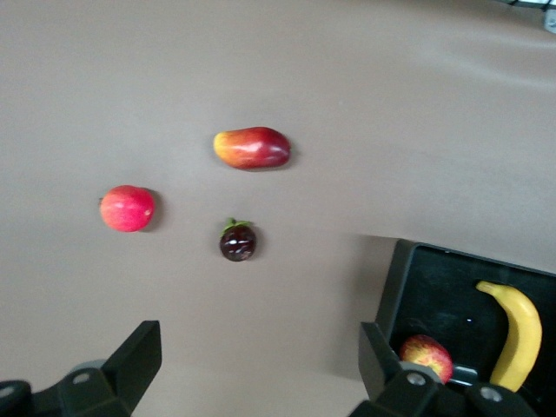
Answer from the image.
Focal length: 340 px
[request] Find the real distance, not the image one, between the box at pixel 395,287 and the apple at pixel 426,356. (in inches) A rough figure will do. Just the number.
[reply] 5
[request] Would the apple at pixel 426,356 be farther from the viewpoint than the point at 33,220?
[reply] no
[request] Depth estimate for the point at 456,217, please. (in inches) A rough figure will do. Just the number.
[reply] 22
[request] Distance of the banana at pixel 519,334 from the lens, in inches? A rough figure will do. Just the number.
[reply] 20
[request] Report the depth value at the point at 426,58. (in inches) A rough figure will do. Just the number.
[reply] 21
